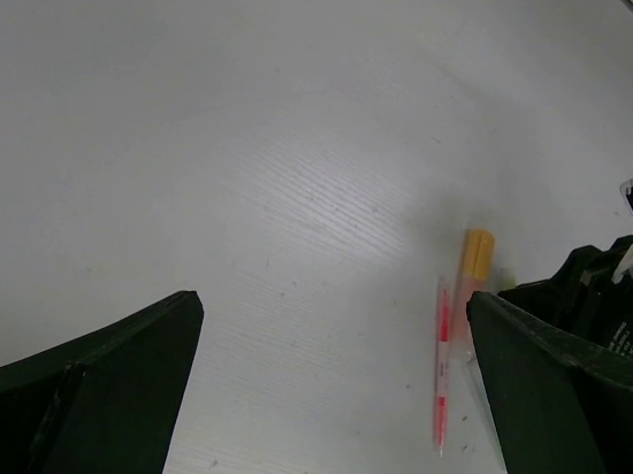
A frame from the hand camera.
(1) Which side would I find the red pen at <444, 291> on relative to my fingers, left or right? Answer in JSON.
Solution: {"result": "right"}
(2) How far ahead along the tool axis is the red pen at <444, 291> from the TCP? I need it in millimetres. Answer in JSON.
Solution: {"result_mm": 141}
